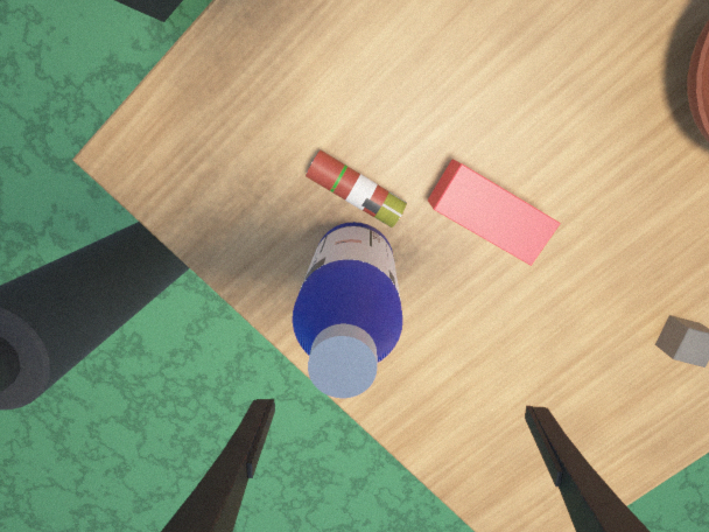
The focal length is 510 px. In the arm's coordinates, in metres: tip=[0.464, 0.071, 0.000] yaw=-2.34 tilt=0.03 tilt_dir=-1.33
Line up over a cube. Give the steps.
Cube: pixel (687, 341)
Where the gripper would land: (391, 327)
Gap right in the picture ≈ 0.222 m
Gap up in the picture ≈ -0.052 m
Picture right, in the arm's axes = (cos(yaw), sin(yaw)) = (cos(-2.34), sin(-2.34)) = (-0.696, -0.718)
Picture up, in the arm's axes = (-sin(yaw), cos(yaw)) = (0.718, -0.696)
Move = gap right * picture right + gap up * picture up = 0.222 * (-0.696, -0.718) + (-0.052) * (0.718, -0.696) = (-0.192, -0.123) m
Goal = tip + move = (0.464, 0.071) + (-0.192, -0.123) = (0.272, -0.052) m
Distance to move = sqrt((-0.192)^2 + (-0.123)^2) = 0.228 m
Already lined up (within 0.02 m)? 0.228 >= 0.02, so no
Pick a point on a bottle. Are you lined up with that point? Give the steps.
Bottle: pixel (349, 309)
Where the gripper would land: (391, 327)
Gap right in the picture ≈ -0.022 m
Gap up in the picture ≈ 0.014 m
Picture right, in the arm's axes = (cos(yaw), sin(yaw)) = (cos(-2.34), sin(-2.34)) = (-0.696, -0.718)
Picture up, in the arm's axes = (-sin(yaw), cos(yaw)) = (0.718, -0.696)
Move = gap right * picture right + gap up * picture up = -0.022 * (-0.696, -0.718) + 0.014 * (0.718, -0.696) = (0.025, 0.006) m
Goal = tip + move = (0.464, 0.071) + (0.025, 0.006) = (0.489, 0.077) m
Distance to move = sqrt(0.025^2 + 0.006^2) = 0.026 m
Lined up (within 0.02 m)? 0.026 >= 0.02, so no
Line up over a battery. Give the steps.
Battery: pixel (356, 189)
Where the gripper would land: (391, 327)
Gap right in the picture ≈ -0.022 m
Gap up in the picture ≈ 0.053 m
Picture right, in the arm's axes = (cos(yaw), sin(yaw)) = (cos(-2.34), sin(-2.34)) = (-0.696, -0.718)
Picture up, in the arm's axes = (-sin(yaw), cos(yaw)) = (0.718, -0.696)
Move = gap right * picture right + gap up * picture up = -0.022 * (-0.696, -0.718) + 0.053 * (0.718, -0.696) = (0.053, -0.021) m
Goal = tip + move = (0.464, 0.071) + (0.053, -0.021) = (0.517, 0.050) m
Distance to move = sqrt(0.053^2 + (-0.021)^2) = 0.057 m
Already lined up (within 0.02 m)? 0.057 >= 0.02, so no
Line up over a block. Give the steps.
Block: pixel (492, 212)
Where the gripper would land: (391, 327)
Gap right in the picture ≈ 0.067 m
Gap up in the picture ≈ 0.043 m
Picture right, in the arm's axes = (cos(yaw), sin(yaw)) = (cos(-2.34), sin(-2.34)) = (-0.696, -0.718)
Picture up, in the arm's axes = (-sin(yaw), cos(yaw)) = (0.718, -0.696)
Move = gap right * picture right + gap up * picture up = 0.067 * (-0.696, -0.718) + 0.043 * (0.718, -0.696) = (-0.016, -0.078) m
Goal = tip + move = (0.464, 0.071) + (-0.016, -0.078) = (0.448, -0.007) m
Distance to move = sqrt((-0.016)^2 + (-0.078)^2) = 0.080 m
Already lined up (within 0.02 m)? 0.080 >= 0.02, so no
